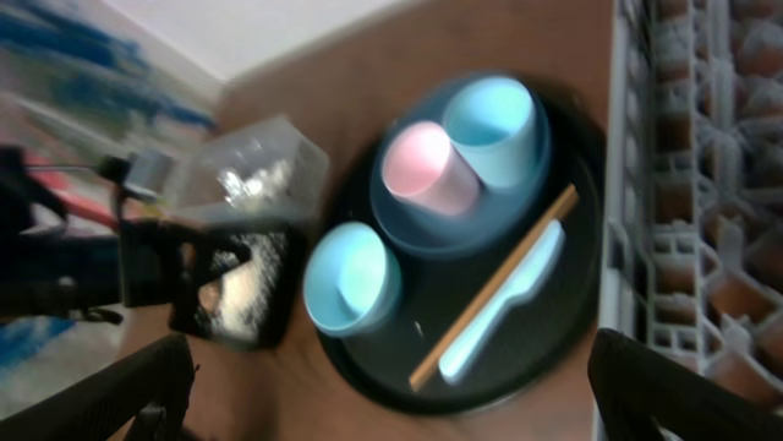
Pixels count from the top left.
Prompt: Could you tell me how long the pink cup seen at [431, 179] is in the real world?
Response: 0.098 metres

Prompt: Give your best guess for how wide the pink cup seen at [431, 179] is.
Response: 0.067 metres

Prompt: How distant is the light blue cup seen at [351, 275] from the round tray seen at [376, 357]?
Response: 0.106 metres

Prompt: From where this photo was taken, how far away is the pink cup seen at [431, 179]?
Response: 0.380 metres

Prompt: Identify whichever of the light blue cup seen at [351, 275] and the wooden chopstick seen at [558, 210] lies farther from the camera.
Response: the light blue cup

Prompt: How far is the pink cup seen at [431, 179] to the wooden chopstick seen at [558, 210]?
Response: 0.119 metres

